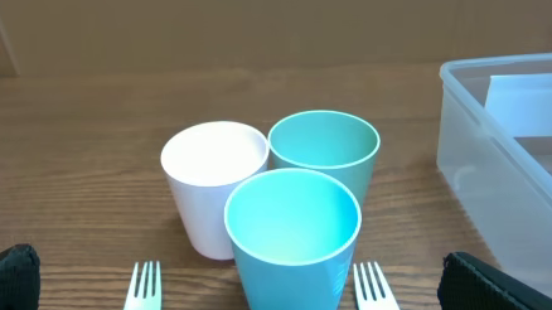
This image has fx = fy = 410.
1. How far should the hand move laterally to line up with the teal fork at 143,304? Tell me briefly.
Approximately 6.7 centimetres left.
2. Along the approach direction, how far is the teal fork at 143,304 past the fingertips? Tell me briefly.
Approx. 12.1 centimetres.
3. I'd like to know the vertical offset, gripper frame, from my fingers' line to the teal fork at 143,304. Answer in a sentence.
Offset is 15.9 centimetres down.
